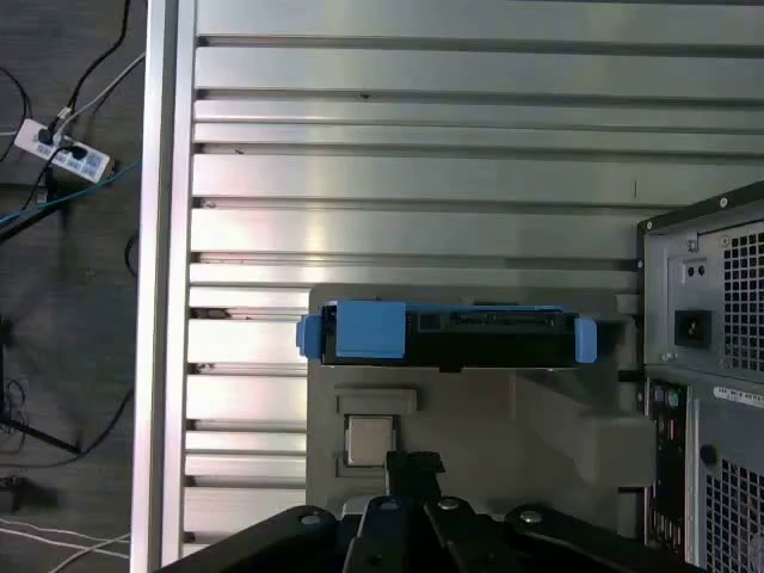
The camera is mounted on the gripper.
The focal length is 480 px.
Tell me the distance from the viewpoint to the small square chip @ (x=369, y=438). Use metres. 0.32 metres
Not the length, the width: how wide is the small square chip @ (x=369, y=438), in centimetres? 3 centimetres
